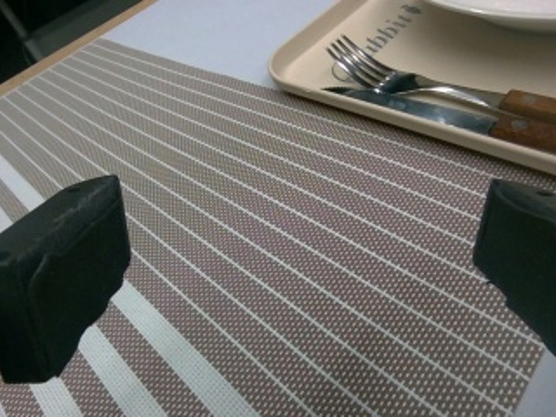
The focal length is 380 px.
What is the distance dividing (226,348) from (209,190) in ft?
0.297

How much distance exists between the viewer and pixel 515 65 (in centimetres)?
21.3

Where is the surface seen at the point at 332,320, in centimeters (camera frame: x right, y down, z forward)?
(2.1, 4.3, 14.4)

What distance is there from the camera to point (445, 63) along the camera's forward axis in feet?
0.750

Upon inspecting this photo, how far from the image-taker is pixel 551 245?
0.239 ft

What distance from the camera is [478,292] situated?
13.9cm

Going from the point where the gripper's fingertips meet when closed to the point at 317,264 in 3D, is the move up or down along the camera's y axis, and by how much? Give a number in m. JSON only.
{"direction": "down", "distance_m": 0.029}

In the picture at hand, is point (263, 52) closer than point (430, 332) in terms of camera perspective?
No

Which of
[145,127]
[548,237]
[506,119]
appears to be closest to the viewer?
[548,237]

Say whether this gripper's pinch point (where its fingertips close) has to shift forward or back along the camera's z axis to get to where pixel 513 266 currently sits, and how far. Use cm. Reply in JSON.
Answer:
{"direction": "back", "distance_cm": 2.5}

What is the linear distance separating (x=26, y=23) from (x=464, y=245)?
1756 millimetres

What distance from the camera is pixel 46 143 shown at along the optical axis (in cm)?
28.4

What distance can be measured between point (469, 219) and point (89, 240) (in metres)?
0.145

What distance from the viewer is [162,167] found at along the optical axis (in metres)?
0.231

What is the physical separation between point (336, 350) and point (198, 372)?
53 millimetres

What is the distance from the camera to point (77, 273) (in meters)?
0.072

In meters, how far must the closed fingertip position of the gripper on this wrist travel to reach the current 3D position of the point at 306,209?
0.076

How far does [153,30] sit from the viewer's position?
38.3cm

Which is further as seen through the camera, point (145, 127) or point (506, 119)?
point (145, 127)

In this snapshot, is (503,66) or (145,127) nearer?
(503,66)

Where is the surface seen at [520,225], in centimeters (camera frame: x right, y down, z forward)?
(5.1, 0.4, 8.0)

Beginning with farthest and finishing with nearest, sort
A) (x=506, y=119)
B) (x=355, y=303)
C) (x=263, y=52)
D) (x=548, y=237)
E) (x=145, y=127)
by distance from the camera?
(x=263, y=52) > (x=145, y=127) > (x=506, y=119) > (x=355, y=303) > (x=548, y=237)

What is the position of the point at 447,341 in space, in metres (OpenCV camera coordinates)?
(0.059, 0.046, 0.130)

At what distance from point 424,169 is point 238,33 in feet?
0.742

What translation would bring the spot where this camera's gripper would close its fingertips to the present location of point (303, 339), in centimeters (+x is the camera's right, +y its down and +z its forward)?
(0.6, 5.4, 3.4)

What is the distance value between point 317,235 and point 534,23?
0.537 ft

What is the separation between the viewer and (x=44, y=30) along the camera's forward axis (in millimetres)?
1442
